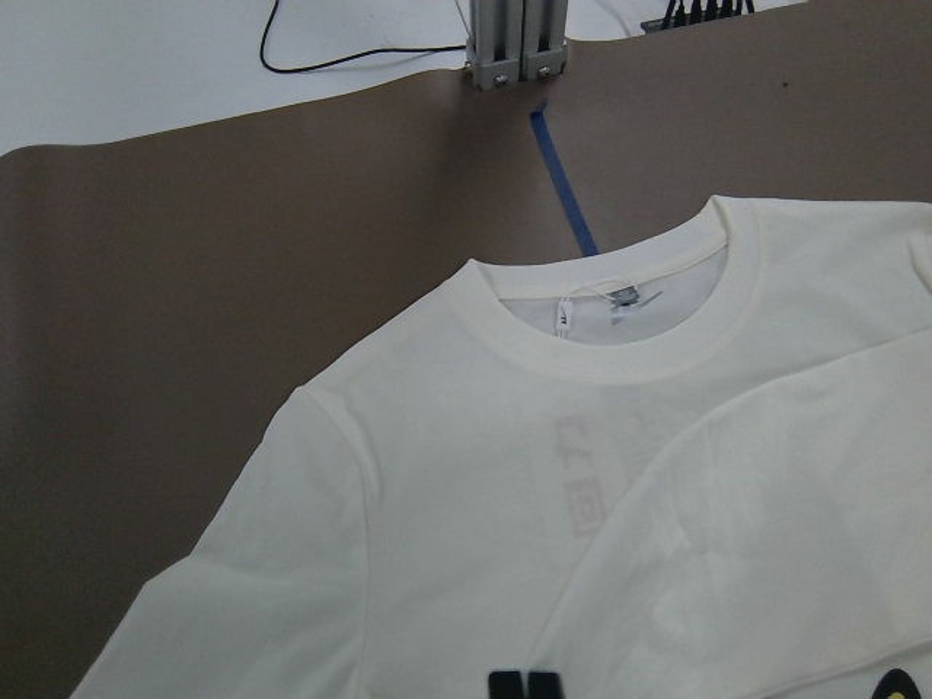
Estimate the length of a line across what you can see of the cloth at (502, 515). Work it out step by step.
Real span ~ 22.8 cm
Edges: (502, 267), (502, 667)
Span in pixels = 667 - 267 = 400 px
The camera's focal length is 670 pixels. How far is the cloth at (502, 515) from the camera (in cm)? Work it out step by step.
Distance = focal length * real span / span in pixels = 670 * 22.8 / 400 = 38.2 cm
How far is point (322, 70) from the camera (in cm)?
66.0
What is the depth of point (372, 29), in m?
0.684
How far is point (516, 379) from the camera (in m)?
0.390
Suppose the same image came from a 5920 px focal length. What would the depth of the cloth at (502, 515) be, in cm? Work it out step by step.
Distance = focal length * real span / span in pixels = 5920 * 22.8 / 400 = 337.4 cm
